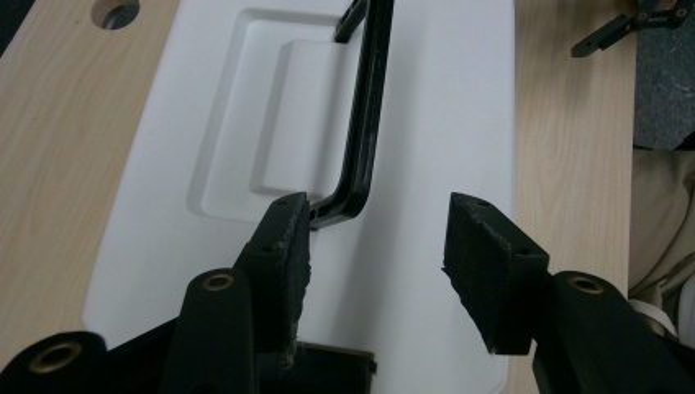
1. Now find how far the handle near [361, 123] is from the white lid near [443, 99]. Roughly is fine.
About 66 mm, straight-line.
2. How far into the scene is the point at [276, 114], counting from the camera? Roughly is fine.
171 mm or so.
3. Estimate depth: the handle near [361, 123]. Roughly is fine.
It's 121 mm away.
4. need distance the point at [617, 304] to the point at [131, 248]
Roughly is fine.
Looks like 164 mm.
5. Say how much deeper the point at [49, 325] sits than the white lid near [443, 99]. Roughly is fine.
The point at [49, 325] sits 111 mm further back.
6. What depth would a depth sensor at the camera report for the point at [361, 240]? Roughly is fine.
The camera is 149 mm from the point at [361, 240].
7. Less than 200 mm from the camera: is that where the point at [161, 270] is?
yes
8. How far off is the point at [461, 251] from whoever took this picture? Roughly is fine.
The depth is 91 mm.
